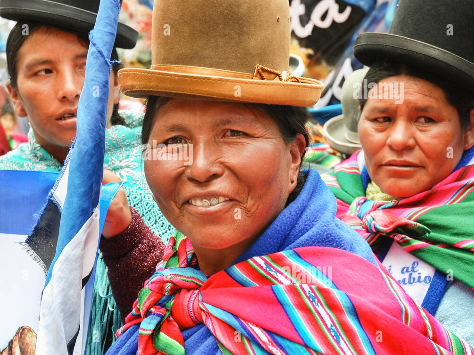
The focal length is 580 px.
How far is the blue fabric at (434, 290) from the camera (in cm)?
211.9
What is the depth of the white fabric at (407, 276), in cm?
223.4
